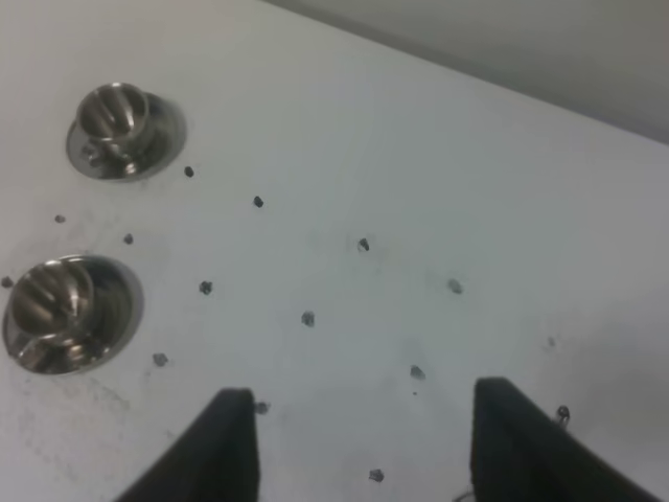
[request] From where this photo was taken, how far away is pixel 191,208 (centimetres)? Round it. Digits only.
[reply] 51
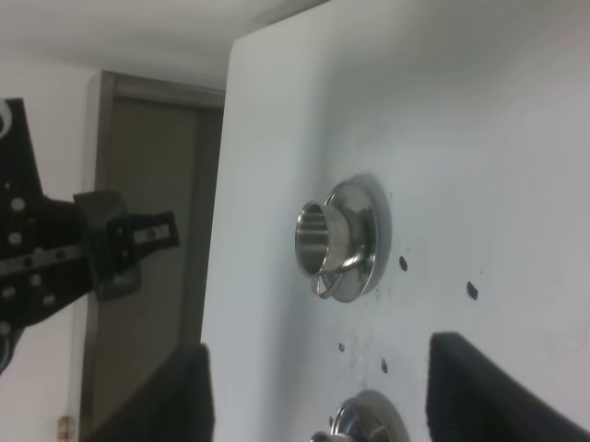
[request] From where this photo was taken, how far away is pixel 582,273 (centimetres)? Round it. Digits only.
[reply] 26
